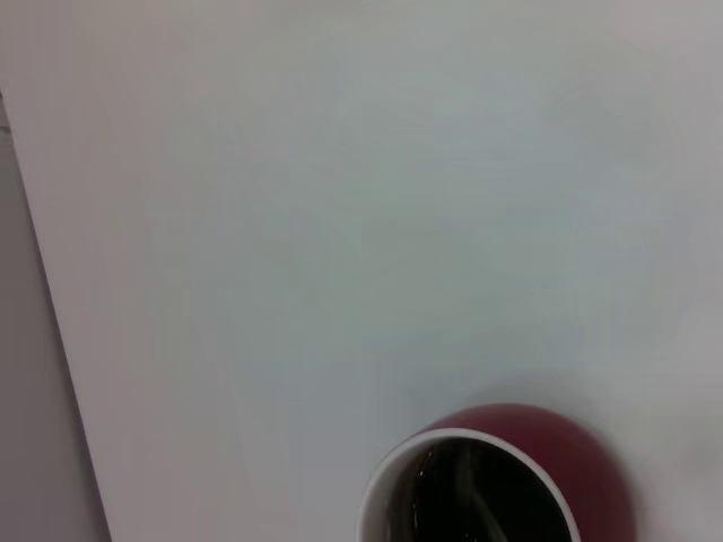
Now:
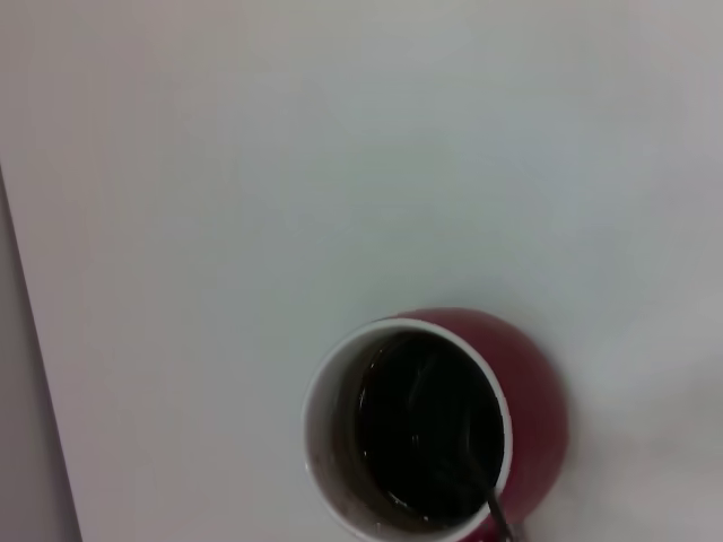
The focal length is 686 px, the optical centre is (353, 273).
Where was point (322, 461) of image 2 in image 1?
out of view
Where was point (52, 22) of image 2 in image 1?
[87, 121]
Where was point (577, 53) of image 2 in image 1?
[610, 137]
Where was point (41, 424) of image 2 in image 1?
[86, 522]
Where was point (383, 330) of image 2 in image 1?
[434, 440]
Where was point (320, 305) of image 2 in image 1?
[362, 396]
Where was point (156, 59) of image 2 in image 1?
[189, 155]
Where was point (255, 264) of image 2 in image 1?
[295, 355]
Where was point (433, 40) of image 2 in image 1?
[462, 128]
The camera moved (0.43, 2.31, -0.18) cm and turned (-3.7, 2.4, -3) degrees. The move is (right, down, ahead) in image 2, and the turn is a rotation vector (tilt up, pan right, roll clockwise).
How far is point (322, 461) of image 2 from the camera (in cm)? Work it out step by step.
Same point in image 1: out of view, so can't triangulate
Estimated depth ≈ 26.1 cm
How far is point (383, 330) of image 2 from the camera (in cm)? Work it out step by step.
Same point in image 1: (434, 440)
Lens distortion: small
Corrected for the turn = (434, 440) rotated by (3.7, -2.4, 3) degrees = (397, 396)
Shift in y = 396 - 330 = 66 px
Pixels from centre = 396 - 273 = 123 px
Depth = (focal length × move down - pixels from centre × move ahead) / shift = (686 × 2.31 - 123 × (-0.18)) / 66 = (1584.66 - (-22.14)) / 66 = 1606.8 / 66 = 24.3 cm
